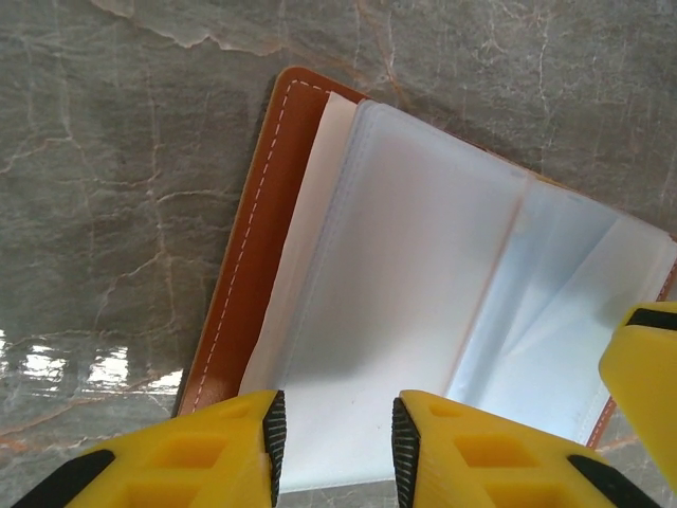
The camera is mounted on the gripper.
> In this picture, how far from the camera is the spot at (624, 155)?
It's roughly 135 mm from the lens.
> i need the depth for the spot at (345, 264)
104 mm or so.
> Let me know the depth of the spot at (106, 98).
Somewhere near 84 mm.
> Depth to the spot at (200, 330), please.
It's 104 mm away.
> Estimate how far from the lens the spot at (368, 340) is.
Somewhere near 113 mm.
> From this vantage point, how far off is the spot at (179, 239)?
The spot at (179, 239) sits about 96 mm away.
